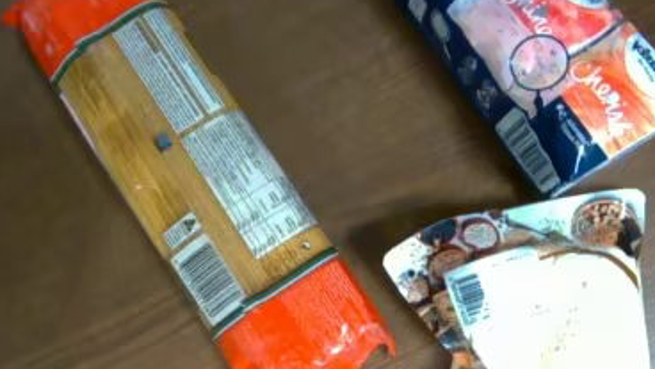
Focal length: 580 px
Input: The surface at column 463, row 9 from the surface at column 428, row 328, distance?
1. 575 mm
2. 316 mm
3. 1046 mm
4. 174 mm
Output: 4
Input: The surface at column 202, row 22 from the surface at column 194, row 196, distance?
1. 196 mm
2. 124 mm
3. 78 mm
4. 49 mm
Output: 2
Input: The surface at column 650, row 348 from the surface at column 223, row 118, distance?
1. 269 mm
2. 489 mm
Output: 1
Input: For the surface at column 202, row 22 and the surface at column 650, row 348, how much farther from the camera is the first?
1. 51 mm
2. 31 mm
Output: 1
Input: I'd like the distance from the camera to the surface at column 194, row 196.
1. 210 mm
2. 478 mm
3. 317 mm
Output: 3
